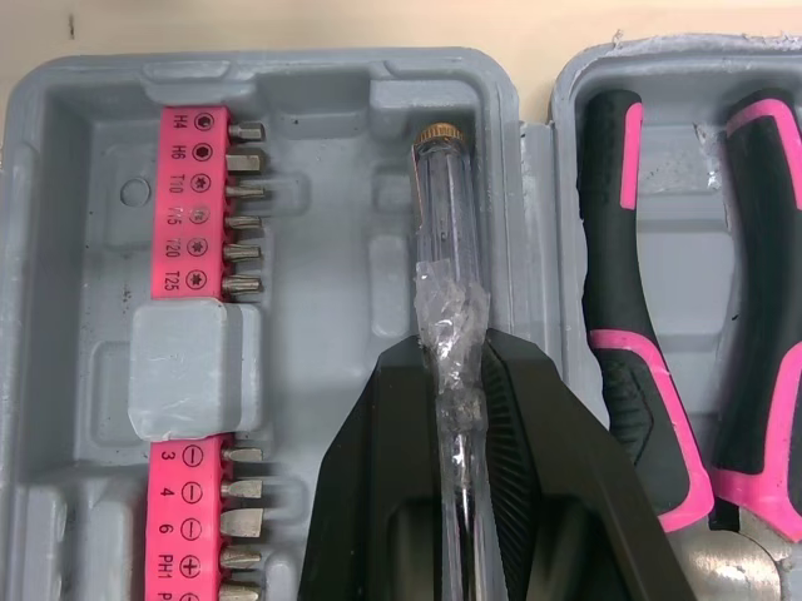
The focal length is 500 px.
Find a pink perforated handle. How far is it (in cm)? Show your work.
Pixel: (758, 453)
Edges: (756, 94), (756, 513)
Span in the image = 513 - 94 = 419 px
Actual span ≈ 9.5 cm
Depth = focal length * actual span / span in the image = 500 * 9.5 / 419 = 11.3 cm
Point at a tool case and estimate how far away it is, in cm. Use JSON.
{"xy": [341, 113], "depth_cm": 12.3}
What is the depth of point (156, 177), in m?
0.126
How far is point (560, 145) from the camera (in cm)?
11.4
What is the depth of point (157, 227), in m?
0.112
